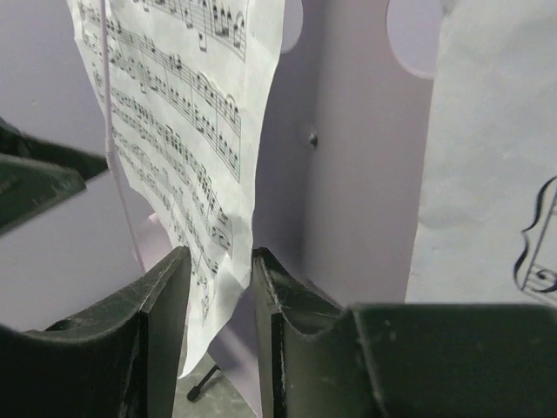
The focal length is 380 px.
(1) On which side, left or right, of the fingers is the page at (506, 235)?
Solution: right
